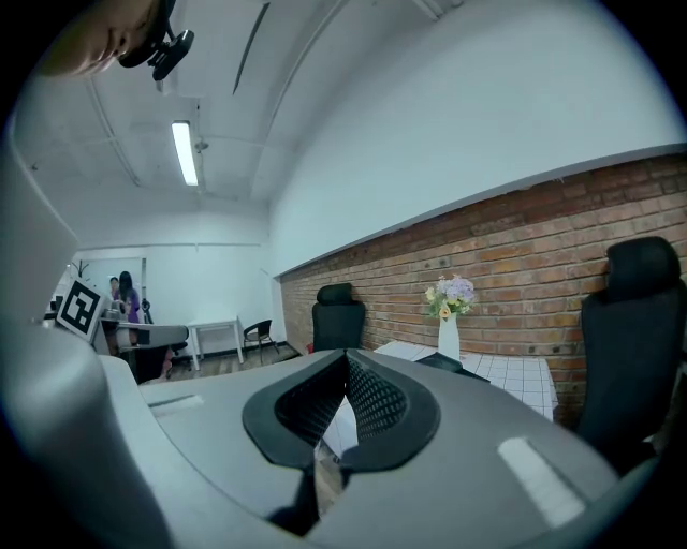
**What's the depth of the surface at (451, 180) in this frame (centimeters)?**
Somewhere near 53.2 cm.

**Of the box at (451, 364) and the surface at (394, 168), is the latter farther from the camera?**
yes

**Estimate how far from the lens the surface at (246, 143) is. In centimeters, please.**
The depth is 164.6 cm.

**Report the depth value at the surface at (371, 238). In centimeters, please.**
Approximately 100.1 cm.

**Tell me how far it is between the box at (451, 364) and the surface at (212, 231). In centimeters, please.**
Approximately 371.1 cm.

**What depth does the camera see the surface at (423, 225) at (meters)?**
That's 0.787 m.

